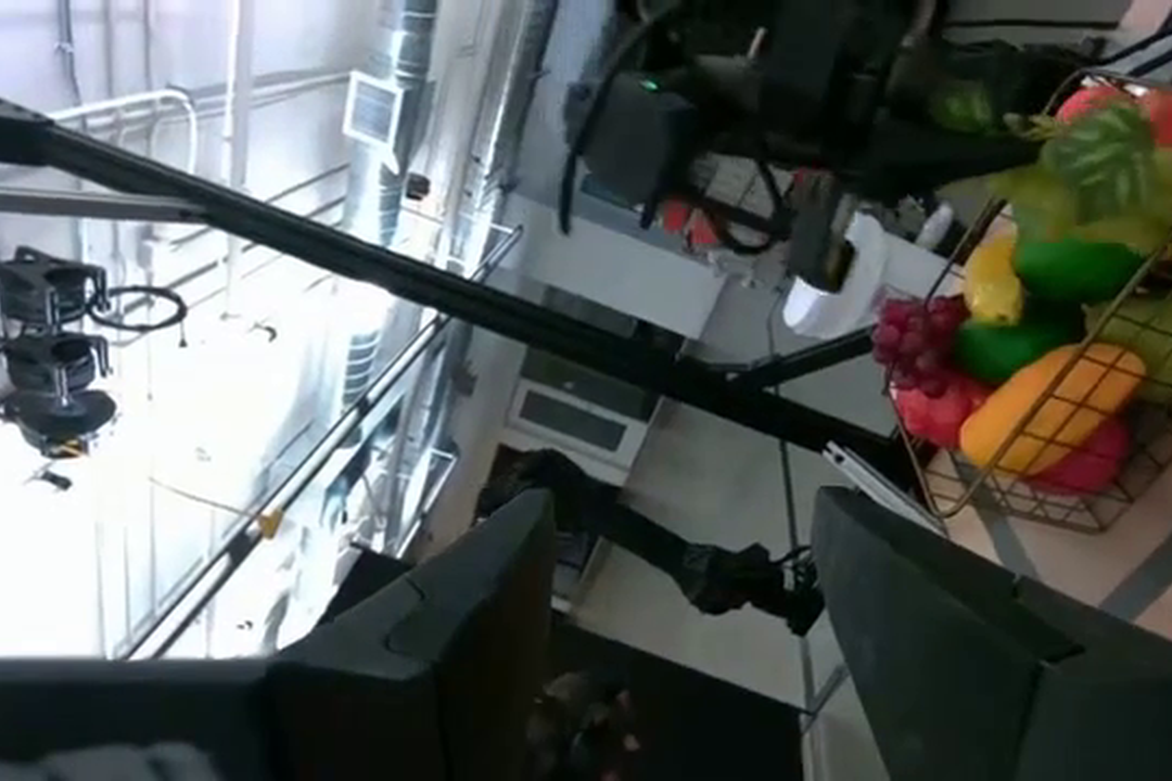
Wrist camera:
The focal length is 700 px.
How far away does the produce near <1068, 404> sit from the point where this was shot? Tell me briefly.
About 42.4 cm from the camera.
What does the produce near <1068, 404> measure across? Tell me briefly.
5.8 cm
